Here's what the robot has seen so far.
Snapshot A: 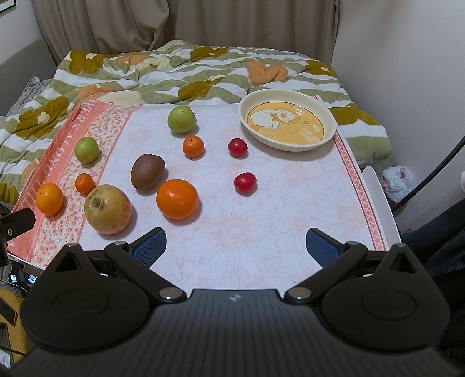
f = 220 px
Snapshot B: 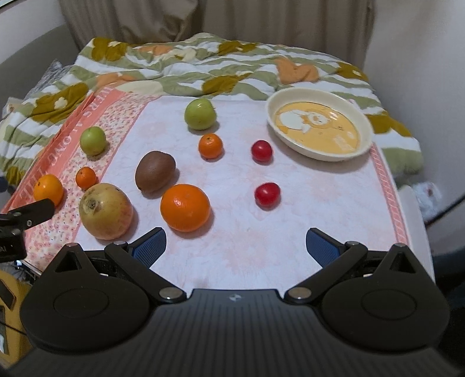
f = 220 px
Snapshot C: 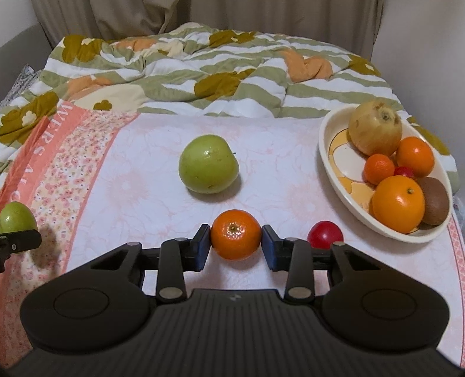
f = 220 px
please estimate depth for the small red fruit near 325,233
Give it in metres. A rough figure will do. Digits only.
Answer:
0.17
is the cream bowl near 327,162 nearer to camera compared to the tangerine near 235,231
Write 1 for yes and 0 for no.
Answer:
0
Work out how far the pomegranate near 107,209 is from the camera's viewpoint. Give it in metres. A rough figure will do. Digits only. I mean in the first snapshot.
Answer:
0.25
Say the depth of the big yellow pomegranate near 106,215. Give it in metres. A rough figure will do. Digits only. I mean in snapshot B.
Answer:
0.22
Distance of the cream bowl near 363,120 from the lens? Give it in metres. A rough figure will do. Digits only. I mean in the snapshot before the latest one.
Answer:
0.35
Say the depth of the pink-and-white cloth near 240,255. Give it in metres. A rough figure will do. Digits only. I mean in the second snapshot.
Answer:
0.24
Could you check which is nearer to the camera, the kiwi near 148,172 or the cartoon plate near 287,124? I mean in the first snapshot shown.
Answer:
kiwi
